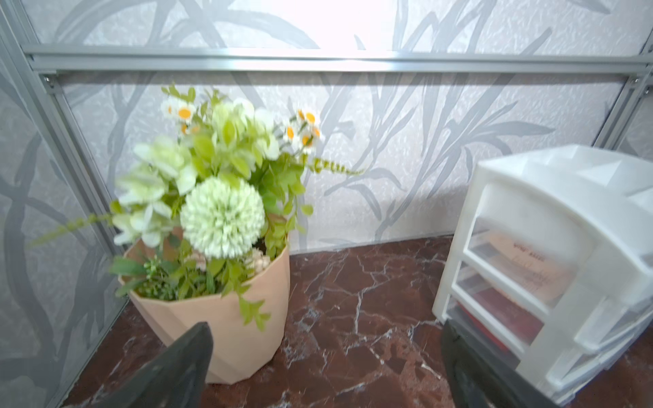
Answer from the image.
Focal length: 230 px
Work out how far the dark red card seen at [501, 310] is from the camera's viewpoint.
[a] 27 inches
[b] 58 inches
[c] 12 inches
[c] 12 inches
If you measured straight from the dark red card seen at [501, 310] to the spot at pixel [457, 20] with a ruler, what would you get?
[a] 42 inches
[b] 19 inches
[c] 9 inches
[b] 19 inches
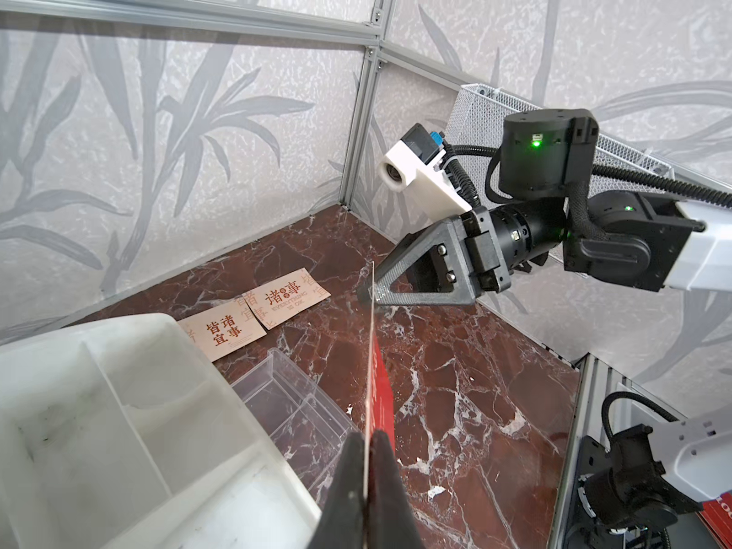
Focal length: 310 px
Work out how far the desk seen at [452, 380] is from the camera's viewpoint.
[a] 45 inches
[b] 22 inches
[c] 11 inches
[b] 22 inches
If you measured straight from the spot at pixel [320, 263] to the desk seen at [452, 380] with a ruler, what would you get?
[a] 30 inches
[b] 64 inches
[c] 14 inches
[c] 14 inches
